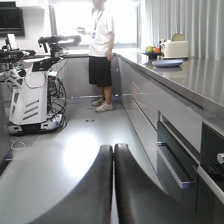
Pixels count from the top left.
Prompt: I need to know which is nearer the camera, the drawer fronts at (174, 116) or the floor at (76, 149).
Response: The drawer fronts.

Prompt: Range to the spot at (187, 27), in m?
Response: 2.243 meters.

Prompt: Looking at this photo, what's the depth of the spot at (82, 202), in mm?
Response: 69 millimeters.

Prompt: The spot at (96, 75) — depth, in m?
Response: 3.302 meters.

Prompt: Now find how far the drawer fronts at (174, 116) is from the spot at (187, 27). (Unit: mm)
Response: 1462 millimeters.

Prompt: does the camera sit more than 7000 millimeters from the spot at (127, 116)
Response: Nope.

